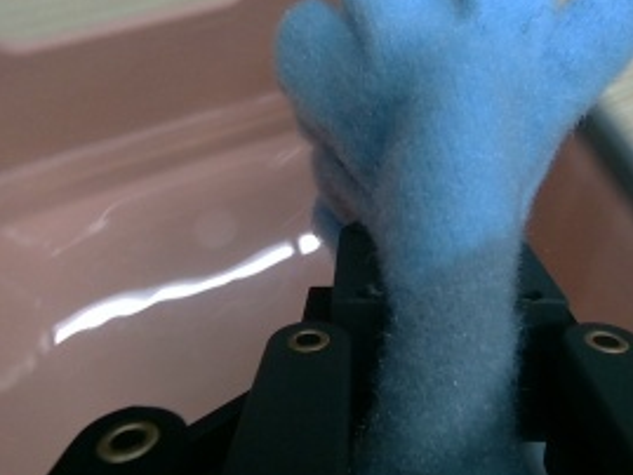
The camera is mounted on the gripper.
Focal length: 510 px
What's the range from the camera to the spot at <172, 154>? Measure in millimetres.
211 mm
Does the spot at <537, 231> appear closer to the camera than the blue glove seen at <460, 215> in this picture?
no
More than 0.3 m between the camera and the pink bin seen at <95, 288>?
no
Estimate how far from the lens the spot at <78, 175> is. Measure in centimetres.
20.5 cm
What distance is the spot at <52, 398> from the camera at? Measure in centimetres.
17.6 cm
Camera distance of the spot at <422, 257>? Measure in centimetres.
7.9 cm
